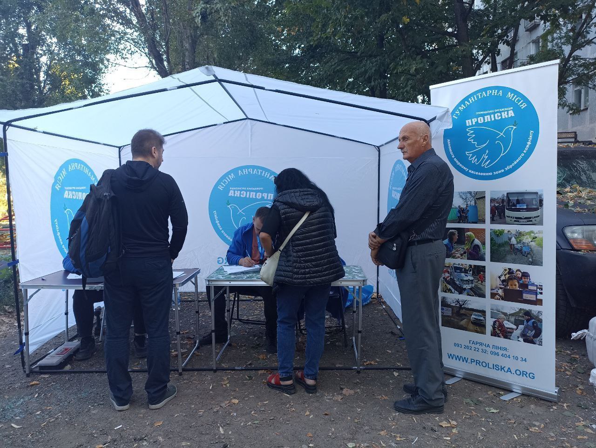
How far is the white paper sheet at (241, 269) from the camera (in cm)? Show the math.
Opposite edges: (223, 269), (260, 269)
Actual span ≈ 32.3 cm
Span in pixels = 260 - 223 = 37 px
Focal length ≈ 440 px
Distance = focal length * actual span / span in pixels = 440 * 32.3 / 37 = 384.1 cm
